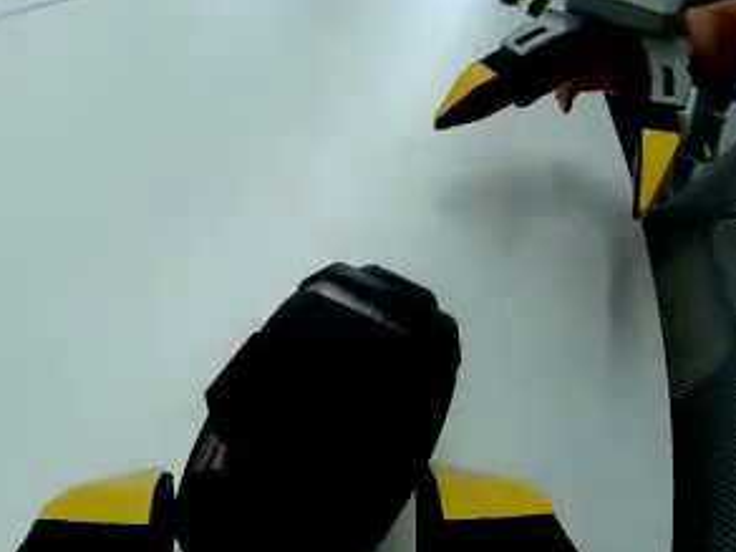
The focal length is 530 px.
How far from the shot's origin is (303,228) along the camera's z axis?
267 mm

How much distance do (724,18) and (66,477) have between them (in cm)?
44.9

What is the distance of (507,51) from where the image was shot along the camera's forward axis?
0.943 feet

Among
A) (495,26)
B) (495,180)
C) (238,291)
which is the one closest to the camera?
(238,291)

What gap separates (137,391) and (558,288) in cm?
22.7

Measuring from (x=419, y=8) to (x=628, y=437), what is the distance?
0.70 meters

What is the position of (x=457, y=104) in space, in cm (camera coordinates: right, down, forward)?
(5.1, -9.5, 28.7)

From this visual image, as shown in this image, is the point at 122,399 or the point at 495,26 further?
the point at 495,26

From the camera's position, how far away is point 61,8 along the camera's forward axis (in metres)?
0.40

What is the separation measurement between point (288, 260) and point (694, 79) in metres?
0.29

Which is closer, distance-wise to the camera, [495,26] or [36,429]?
[36,429]

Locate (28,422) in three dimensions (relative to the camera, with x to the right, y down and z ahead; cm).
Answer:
(-11.1, 5.3, 14.8)

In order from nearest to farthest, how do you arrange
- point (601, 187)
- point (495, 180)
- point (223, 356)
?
point (223, 356), point (495, 180), point (601, 187)

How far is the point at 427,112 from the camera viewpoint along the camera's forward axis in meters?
0.42

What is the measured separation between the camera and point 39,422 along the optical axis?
15.0cm

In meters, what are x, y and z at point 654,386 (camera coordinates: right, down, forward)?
(0.153, 0.063, 0.253)

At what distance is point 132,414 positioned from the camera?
0.17m

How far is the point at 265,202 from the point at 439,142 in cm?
16.8

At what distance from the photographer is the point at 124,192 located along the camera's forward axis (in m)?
0.24

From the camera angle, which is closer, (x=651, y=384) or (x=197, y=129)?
(x=651, y=384)

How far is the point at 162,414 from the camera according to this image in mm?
170

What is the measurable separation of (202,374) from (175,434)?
28mm

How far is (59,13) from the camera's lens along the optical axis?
0.39m
